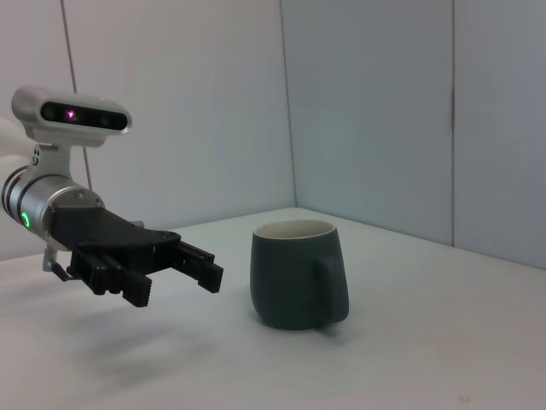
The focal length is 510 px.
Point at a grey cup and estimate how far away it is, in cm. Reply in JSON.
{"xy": [297, 273], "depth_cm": 46.7}
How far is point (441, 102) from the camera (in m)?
0.681
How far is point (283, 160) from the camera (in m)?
1.026
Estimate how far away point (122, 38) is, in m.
0.858
